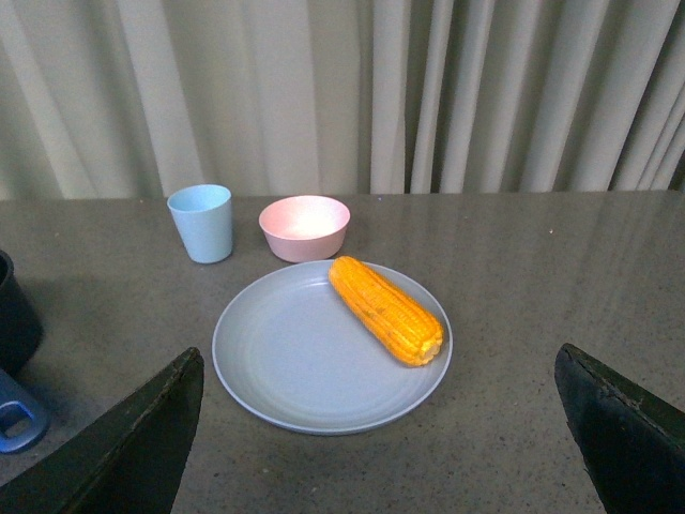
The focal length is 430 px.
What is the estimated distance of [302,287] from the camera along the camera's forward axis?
1.610ft

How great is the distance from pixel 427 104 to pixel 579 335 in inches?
15.48

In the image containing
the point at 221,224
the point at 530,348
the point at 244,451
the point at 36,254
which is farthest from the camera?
the point at 36,254

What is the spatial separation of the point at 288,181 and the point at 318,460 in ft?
1.614

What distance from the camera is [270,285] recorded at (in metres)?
0.477

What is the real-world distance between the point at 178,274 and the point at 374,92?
1.264 ft

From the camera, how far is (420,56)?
2.032 feet

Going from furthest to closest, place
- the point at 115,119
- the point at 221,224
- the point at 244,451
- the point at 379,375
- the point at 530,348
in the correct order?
the point at 115,119, the point at 221,224, the point at 530,348, the point at 379,375, the point at 244,451

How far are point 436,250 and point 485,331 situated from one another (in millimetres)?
162

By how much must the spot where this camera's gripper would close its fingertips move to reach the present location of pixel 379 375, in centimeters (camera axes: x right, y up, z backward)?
(2.6, -8.1, -29.0)

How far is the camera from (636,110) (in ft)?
2.138

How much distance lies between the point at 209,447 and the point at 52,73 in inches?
22.80

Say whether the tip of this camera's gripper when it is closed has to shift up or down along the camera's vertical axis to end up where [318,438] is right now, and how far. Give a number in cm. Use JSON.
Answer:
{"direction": "down", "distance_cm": 11.9}

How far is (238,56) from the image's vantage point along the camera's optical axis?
62.0cm

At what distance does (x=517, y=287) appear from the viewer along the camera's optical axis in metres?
0.508

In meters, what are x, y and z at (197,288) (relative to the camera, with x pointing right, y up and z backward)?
(-0.174, -0.032, -0.511)

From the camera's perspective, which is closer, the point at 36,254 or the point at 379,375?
the point at 379,375

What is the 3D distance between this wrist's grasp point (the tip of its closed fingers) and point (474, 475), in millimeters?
269

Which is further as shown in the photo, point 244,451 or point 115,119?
point 115,119

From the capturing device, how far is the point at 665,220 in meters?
0.654

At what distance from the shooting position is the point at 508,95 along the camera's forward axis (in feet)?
2.121

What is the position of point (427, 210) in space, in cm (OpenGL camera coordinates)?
(13.4, 8.2, -67.7)

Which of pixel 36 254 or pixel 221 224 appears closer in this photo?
pixel 221 224

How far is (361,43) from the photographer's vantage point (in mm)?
620

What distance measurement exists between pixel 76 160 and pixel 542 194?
2.564ft

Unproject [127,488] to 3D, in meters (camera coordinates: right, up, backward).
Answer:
(-0.036, -0.038, -0.070)

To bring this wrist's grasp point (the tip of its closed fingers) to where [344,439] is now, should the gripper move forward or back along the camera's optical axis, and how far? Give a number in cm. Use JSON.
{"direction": "forward", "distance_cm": 23.9}
